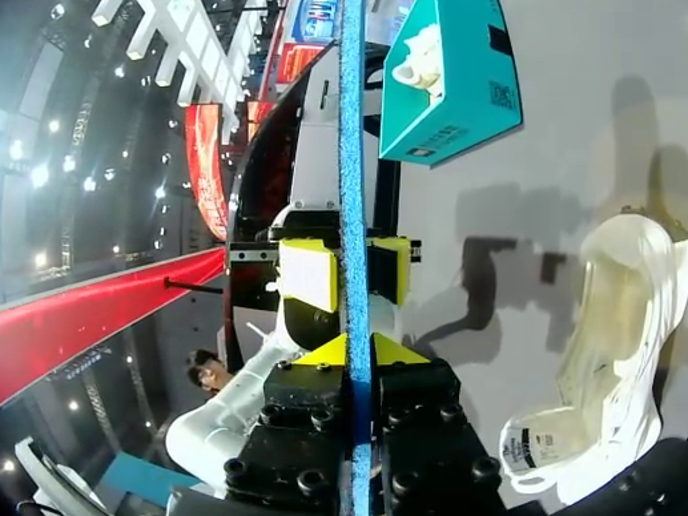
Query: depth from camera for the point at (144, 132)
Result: 169.1in
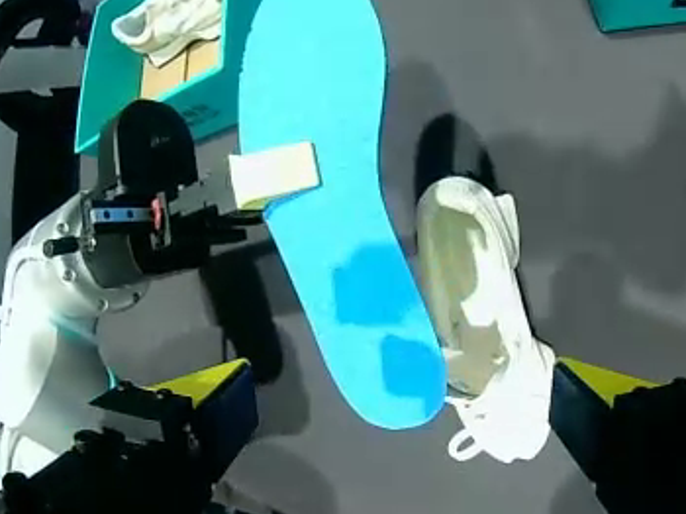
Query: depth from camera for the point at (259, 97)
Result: 8.2in
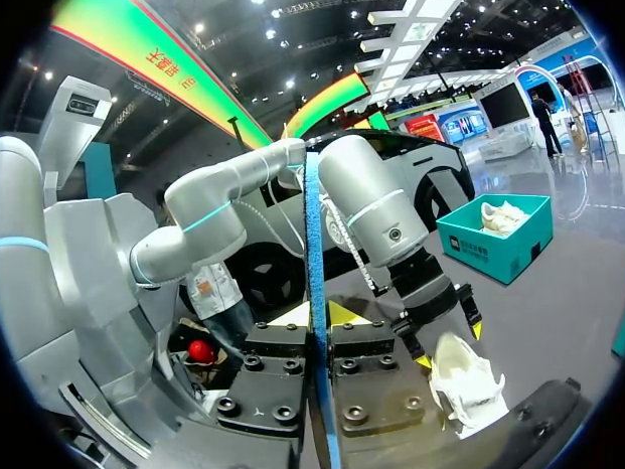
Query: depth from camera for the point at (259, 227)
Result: 105.6in
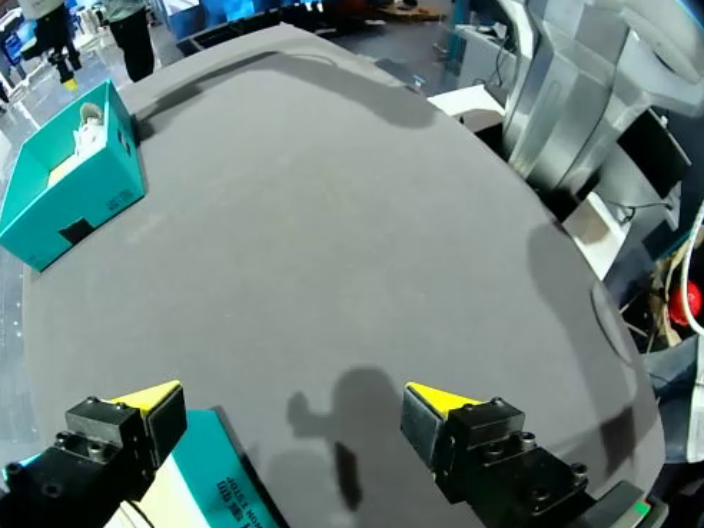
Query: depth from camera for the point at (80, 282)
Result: 14.4in
